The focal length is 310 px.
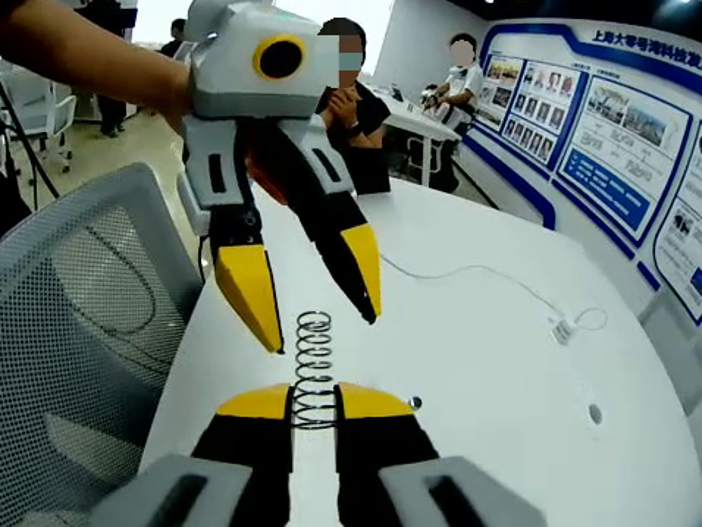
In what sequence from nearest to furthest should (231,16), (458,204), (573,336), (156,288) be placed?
(231,16) < (156,288) < (573,336) < (458,204)

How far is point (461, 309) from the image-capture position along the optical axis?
460 mm

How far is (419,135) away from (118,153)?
2.556m

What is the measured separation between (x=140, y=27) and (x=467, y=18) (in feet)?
17.137

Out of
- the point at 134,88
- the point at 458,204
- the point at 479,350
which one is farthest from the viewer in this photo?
the point at 458,204

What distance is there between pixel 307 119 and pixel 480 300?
433 mm

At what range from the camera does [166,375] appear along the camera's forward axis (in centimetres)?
28.4

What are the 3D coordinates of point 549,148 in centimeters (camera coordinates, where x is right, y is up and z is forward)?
(201.4, 107.1, 245.8)

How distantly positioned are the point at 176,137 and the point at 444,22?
407.4 centimetres

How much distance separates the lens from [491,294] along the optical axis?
518 millimetres

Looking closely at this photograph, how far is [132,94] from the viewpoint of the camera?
18.1 centimetres

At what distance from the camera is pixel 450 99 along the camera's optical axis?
2.267m

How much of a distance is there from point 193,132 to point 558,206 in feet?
9.895

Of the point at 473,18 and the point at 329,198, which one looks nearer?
the point at 329,198

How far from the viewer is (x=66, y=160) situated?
5.141ft

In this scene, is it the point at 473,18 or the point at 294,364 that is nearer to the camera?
the point at 294,364

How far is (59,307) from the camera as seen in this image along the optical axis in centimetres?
16.5

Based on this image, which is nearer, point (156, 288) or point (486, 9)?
point (156, 288)

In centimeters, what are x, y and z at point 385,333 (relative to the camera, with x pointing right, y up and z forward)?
(4.4, -8.7, 37.6)

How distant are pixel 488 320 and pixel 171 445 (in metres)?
0.452

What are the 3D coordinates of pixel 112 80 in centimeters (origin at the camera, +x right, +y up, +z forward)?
(-19.6, 15.2, 16.6)

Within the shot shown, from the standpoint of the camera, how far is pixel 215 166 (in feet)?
0.451

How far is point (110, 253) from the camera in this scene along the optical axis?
22.5 centimetres
